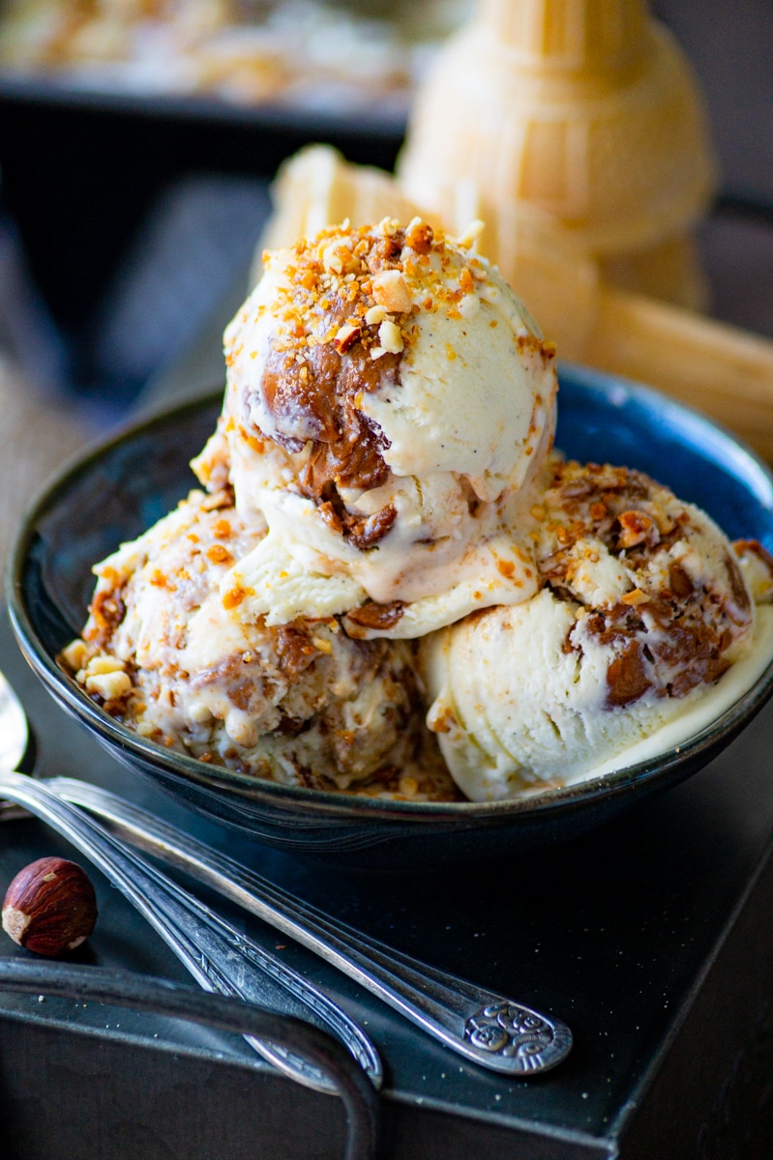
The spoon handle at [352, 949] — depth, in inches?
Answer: 12.4 in
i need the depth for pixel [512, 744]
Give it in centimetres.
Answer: 33.0 cm
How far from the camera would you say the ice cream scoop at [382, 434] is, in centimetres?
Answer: 31.5 cm
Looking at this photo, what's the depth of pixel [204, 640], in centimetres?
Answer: 32.4 cm
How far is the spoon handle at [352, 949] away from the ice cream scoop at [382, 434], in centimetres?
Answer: 9.3 cm
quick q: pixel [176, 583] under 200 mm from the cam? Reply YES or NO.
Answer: NO
